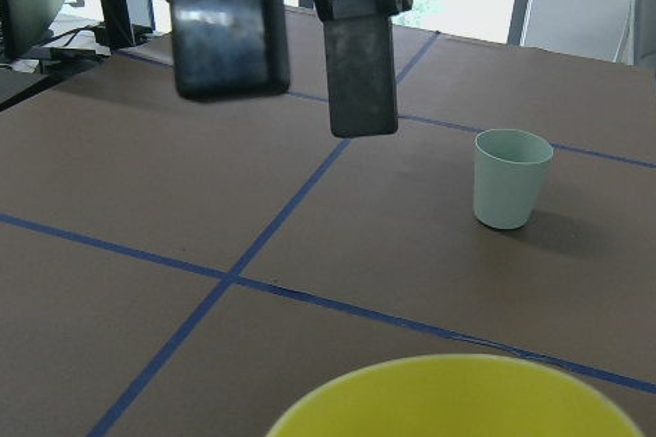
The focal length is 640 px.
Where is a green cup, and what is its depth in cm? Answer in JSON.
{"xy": [511, 164], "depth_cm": 60.3}
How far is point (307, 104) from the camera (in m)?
0.86
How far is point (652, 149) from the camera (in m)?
0.85
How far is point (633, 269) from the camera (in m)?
0.62
